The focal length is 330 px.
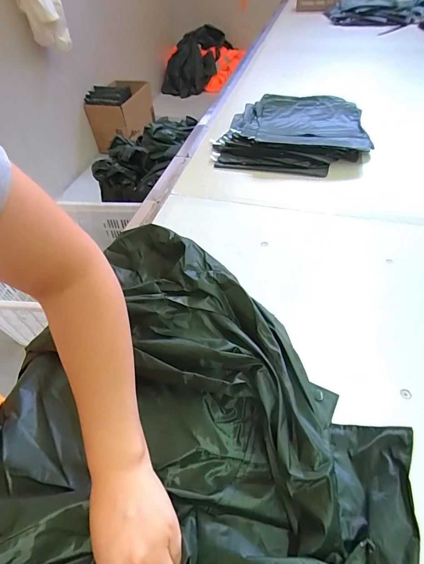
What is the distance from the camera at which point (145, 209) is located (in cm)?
71.8

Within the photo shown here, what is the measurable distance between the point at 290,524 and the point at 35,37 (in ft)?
7.406

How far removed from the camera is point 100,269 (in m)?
0.314

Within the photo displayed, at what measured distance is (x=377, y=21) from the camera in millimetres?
1604

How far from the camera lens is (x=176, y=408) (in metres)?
0.410

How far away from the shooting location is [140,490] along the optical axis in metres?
0.292

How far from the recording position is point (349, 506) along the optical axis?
1.077 ft

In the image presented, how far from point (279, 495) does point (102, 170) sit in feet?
4.622

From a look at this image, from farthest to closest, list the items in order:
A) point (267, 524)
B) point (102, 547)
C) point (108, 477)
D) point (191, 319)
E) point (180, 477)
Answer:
1. point (191, 319)
2. point (180, 477)
3. point (267, 524)
4. point (108, 477)
5. point (102, 547)

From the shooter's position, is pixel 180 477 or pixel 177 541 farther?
pixel 180 477

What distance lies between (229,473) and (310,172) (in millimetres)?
646

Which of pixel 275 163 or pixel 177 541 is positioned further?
pixel 275 163

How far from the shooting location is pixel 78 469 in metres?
0.369

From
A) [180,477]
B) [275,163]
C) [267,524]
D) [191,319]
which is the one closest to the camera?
[267,524]

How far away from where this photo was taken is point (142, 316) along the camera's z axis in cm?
43.6

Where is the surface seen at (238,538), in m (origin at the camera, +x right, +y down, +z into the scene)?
(0.025, 0.246, 0.311)

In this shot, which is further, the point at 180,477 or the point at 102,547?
the point at 180,477

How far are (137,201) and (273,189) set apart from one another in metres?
0.819

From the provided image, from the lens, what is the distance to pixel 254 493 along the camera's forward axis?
0.340 meters

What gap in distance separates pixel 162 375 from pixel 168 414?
0.057 m

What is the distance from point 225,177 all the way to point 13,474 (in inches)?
26.71

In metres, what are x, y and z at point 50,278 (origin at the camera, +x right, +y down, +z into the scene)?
(-0.143, -0.003, 0.287)

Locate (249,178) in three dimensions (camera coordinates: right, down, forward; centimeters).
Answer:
(8.9, -24.3, 76.0)
